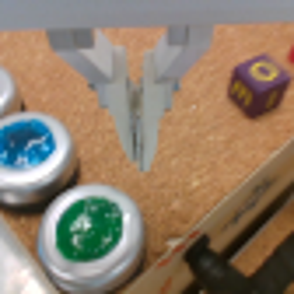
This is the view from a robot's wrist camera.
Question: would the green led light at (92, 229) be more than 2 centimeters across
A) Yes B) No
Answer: A

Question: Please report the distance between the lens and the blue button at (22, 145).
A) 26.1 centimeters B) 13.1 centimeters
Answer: A

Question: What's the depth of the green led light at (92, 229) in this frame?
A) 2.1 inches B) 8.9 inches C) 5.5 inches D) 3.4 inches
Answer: B

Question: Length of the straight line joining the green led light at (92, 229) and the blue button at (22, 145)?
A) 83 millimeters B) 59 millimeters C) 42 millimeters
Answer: A

